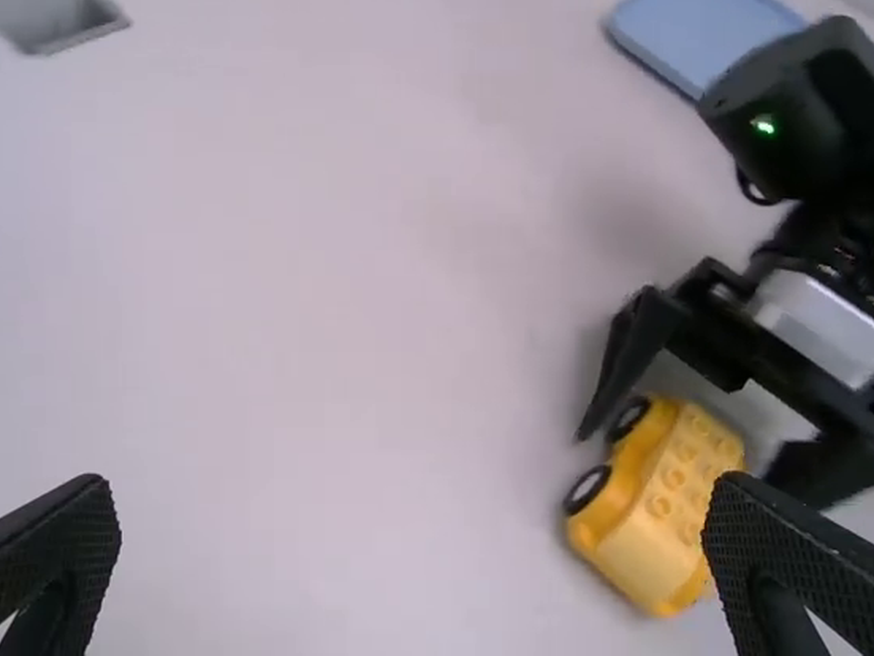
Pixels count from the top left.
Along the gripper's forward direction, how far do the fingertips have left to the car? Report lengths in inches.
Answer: The car: 4.5 inches.
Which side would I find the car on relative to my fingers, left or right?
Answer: From what I can see, right.
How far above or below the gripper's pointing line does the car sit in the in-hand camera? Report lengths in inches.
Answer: 4.7 inches down in the tool frame.
